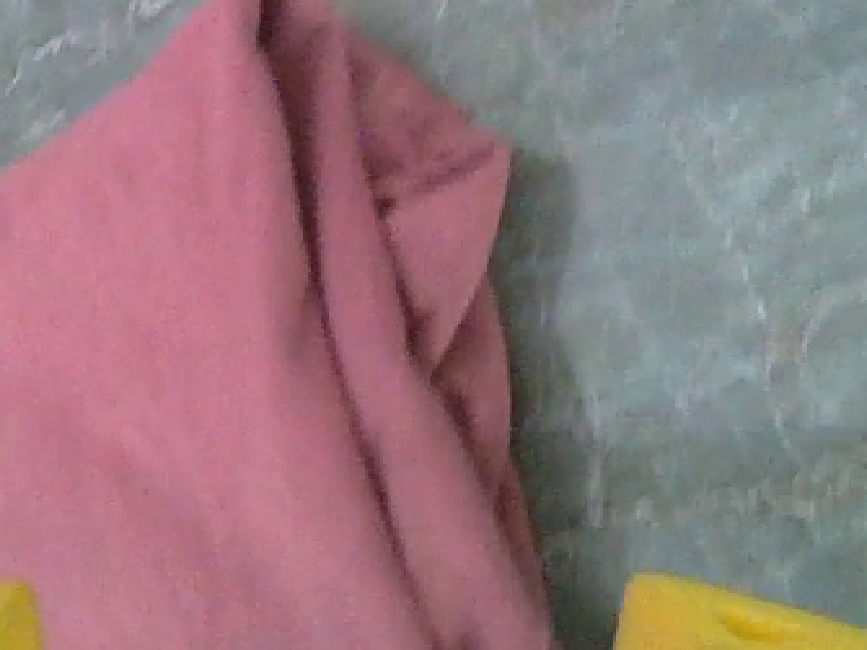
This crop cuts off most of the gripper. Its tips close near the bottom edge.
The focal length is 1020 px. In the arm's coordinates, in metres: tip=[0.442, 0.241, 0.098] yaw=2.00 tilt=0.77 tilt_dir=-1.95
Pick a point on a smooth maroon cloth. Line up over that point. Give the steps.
Smooth maroon cloth: at (177, 379)
Where the gripper would land: (602, 500)
Offset right in the picture ≈ -0.068 m
Offset up in the picture ≈ 0.018 m
Picture right, in the arm's axes = (cos(yaw), sin(yaw)) = (cos(2.00), sin(2.00)) = (-0.416, 0.909)
Picture up, in the arm's axes = (-sin(yaw), cos(yaw)) = (-0.909, -0.416)
Move = offset right × picture right + offset up × picture up = -0.068 × (-0.416, 0.909) + 0.018 × (-0.909, -0.416) = (0.012, -0.069) m
New position = tip + move = (0.442, 0.241) + (0.012, -0.069) = (0.454, 0.172) m
Distance to move = √(0.012² + (-0.069)²) = 0.070 m
Lined up before moving (within 0.02 m)? 0.070 ≥ 0.02, so no
